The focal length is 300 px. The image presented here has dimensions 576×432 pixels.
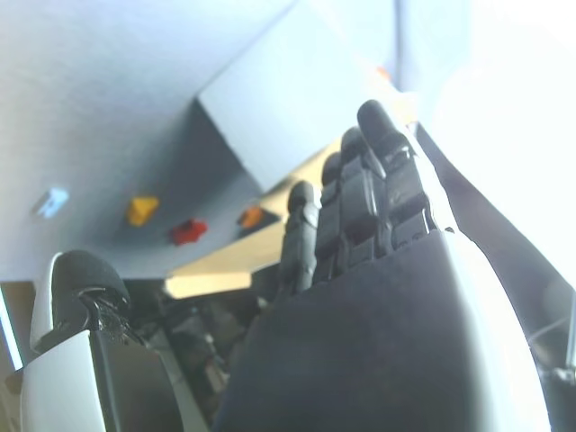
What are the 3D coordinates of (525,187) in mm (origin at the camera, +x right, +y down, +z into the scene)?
(335, -65, 455)

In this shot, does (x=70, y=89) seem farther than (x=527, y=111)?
No

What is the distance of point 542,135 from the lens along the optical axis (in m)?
0.37

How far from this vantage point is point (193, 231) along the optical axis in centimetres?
51.4

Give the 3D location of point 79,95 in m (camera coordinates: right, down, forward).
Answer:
(-0.193, -0.113, 0.246)

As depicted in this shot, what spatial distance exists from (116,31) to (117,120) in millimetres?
84

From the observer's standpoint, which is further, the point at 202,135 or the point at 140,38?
the point at 202,135

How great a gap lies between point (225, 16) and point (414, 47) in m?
0.28

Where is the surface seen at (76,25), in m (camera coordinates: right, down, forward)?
(-0.166, -0.146, 0.206)

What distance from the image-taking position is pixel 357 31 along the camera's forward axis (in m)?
0.36

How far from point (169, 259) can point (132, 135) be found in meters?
0.33

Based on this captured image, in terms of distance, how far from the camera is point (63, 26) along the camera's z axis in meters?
0.20

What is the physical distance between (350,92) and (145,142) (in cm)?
22.6

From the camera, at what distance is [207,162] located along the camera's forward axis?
1.338ft

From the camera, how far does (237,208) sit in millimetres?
560

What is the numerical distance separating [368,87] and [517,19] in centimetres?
19.2

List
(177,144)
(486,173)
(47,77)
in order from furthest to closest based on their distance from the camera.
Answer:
(486,173) > (177,144) > (47,77)

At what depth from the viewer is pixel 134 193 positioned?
0.38 m

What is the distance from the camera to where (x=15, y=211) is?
300mm

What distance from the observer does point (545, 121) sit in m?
0.35

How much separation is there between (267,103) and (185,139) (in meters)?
0.13

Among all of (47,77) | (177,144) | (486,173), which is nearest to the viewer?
(47,77)

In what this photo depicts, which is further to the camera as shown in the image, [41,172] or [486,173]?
[486,173]
